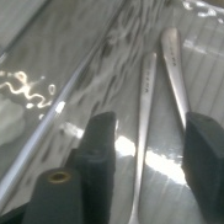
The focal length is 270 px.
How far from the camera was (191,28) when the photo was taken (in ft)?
0.753

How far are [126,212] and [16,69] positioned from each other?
11.5 cm

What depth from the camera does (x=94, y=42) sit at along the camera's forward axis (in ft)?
0.746

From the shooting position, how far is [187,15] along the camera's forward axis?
0.772 ft

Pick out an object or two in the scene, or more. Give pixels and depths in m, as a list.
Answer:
- metal utensil handle (146, 110): 0.203 m

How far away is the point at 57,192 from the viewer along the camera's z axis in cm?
6.6

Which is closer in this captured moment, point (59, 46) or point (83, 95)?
point (83, 95)

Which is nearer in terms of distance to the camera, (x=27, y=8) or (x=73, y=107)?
(x=73, y=107)

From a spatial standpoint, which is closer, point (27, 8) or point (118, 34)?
point (118, 34)

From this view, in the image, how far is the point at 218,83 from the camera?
208 mm

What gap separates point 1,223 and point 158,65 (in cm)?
17.9

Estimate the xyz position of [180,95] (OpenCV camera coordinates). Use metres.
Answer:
(0.052, -0.013, 0.200)

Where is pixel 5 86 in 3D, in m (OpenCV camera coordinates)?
(-0.060, -0.014, 0.156)

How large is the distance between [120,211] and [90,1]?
149 mm

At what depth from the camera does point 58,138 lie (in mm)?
137

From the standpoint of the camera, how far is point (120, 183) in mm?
187

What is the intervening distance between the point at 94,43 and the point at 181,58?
74mm

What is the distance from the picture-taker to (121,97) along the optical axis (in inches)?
8.33
